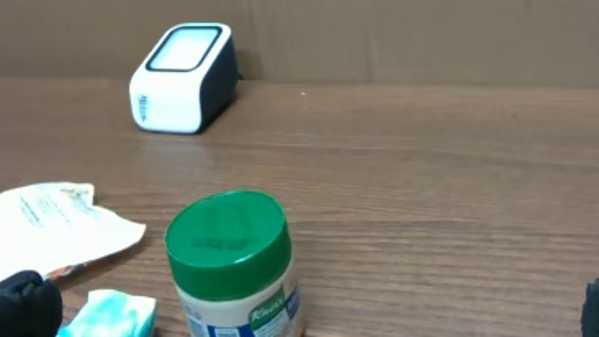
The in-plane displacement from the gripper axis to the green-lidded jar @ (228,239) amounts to 5.5cm to the left and 10.9cm down.
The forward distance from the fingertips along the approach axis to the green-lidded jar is 15.4cm.
